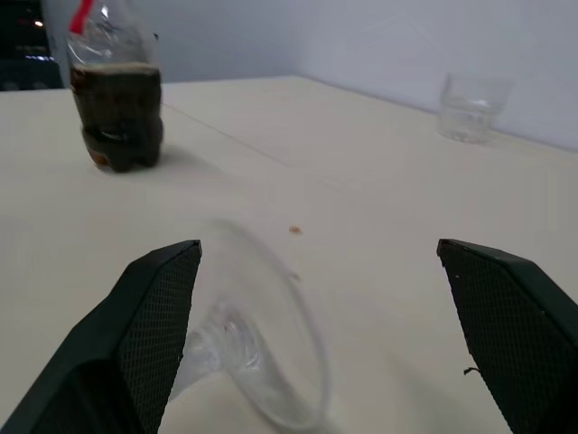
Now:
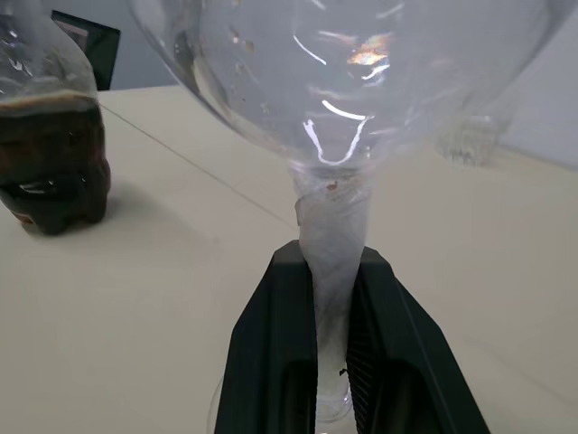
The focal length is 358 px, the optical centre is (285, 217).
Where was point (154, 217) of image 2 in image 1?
[196, 166]
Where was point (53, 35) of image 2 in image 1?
[134, 16]
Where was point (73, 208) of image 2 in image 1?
[137, 152]
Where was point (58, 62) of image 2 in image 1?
[136, 36]
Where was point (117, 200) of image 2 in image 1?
[169, 155]
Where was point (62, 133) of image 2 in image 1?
[134, 90]
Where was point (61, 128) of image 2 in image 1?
[134, 86]
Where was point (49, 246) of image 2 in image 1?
[119, 179]
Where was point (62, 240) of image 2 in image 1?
[128, 177]
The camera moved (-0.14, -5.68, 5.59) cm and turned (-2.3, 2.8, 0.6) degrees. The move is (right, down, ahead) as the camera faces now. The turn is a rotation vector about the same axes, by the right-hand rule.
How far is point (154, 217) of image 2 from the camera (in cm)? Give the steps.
Same point in image 1: (196, 166)
Lens distortion: small
Corrected for the turn = (196, 166) rotated by (2.3, -2.8, -0.6) degrees = (176, 151)
Parallax in y = 151 − 217 = -66 px
Pixels from centre = 151 − 217 = -66 px
Depth = (focal length × move down − pixels from centre × move ahead) ÷ parallax = (358 × (-5.68) − (-66) × 5.59) ÷ (-66) = (-2033.44 − (-368.94)) ÷ (-66) = -1664.5 ÷ (-66) = 25.2 cm
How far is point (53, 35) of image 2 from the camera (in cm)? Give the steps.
Same point in image 1: (134, 16)
Lens distortion: small
Corrected for the turn = (134, 16) rotated by (2.3, -2.8, -0.6) degrees = (107, -6)
Parallax in x = 107 − 53 = 54 px
Pixels from centre = 107 − 285 = -178 px
Depth = (focal length × move right − pixels from centre × move ahead) ÷ parallax = (358 × (-0.14) − (-178) × 5.59) ÷ 54 = (-50.12 − (-995.02)) ÷ 54 = 944.9 ÷ 54 = 17.5 cm
